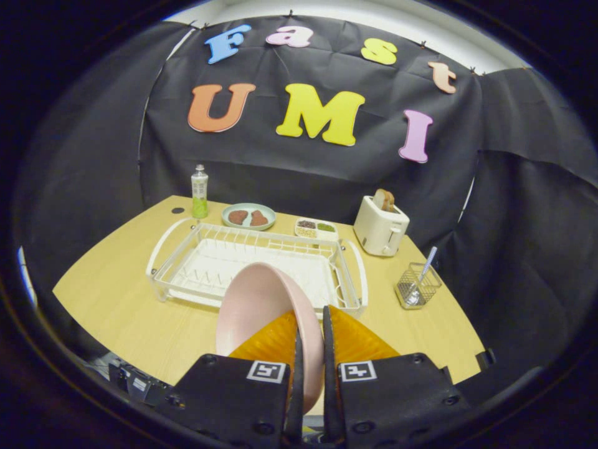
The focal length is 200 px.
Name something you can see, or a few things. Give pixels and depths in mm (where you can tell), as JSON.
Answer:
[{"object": "green dish", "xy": [249, 216], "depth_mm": 748}, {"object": "small tray", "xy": [316, 228], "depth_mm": 751}, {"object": "pink plate", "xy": [260, 305]}, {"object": "worktop", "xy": [116, 312]}, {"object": "small wire basket", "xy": [418, 288]}, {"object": "spoon", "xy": [427, 265], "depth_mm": 417}]

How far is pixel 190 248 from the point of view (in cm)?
49.7

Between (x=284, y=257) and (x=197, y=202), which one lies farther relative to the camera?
(x=197, y=202)

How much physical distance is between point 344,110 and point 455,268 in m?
1.092

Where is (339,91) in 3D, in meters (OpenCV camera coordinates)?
(0.163, -0.675, 0.683)

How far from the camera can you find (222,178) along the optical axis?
2.835 feet

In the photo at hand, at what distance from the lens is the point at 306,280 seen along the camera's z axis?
47.1cm

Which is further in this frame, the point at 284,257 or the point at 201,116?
the point at 201,116

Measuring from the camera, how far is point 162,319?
0.271m

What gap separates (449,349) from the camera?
255 mm

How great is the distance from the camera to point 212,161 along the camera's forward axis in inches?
32.64

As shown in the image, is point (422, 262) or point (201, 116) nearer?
point (422, 262)

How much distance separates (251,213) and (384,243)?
50.4 centimetres

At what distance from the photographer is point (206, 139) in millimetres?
780

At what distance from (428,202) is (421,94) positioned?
0.668 m

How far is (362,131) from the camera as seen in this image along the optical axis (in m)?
0.761

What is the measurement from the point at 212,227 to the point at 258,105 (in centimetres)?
63.7

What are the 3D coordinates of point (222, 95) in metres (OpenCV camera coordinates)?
(-0.368, -0.682, 0.680)
